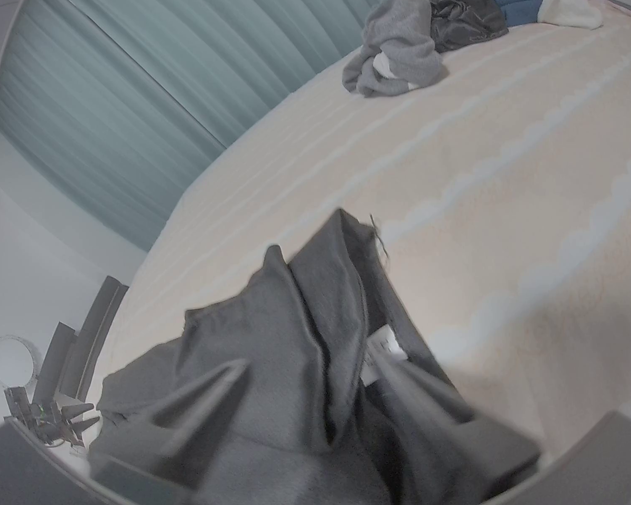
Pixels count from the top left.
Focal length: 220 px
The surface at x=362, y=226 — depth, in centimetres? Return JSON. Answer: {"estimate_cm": 14.8}
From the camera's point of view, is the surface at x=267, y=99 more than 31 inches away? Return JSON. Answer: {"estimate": true}
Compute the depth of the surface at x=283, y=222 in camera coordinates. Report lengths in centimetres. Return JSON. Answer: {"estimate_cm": 23.4}
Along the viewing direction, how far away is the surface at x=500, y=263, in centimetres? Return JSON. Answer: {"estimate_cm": 9.1}
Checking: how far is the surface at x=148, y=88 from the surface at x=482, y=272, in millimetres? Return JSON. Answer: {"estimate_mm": 1856}
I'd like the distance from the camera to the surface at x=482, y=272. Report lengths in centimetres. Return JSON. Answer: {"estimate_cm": 9.5}
